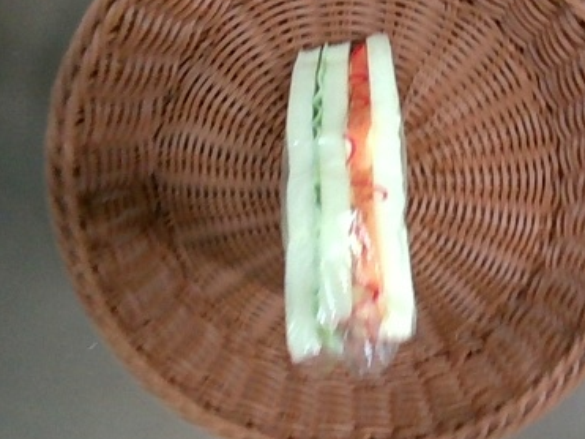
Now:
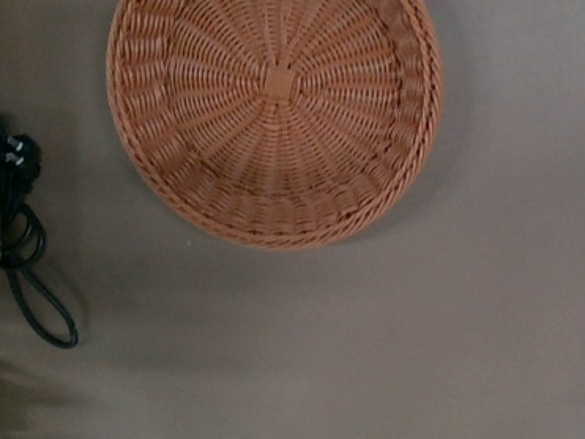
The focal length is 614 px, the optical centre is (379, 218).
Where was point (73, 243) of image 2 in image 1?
out of view
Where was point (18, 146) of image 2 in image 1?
out of view
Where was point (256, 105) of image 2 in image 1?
hidden
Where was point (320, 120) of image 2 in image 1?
hidden
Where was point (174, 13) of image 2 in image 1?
out of view
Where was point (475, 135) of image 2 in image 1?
out of view
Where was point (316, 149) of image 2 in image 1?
hidden
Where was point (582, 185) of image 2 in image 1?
out of view
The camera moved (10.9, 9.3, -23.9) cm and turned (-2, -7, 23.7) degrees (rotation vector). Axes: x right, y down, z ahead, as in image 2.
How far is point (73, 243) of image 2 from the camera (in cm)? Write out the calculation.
Match in image 1: out of view, so can't triangulate
Estimated depth ~ 63.7 cm
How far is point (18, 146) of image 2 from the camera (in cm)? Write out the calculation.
Match in image 1: out of view, so can't triangulate
Estimated depth ~ 58.7 cm
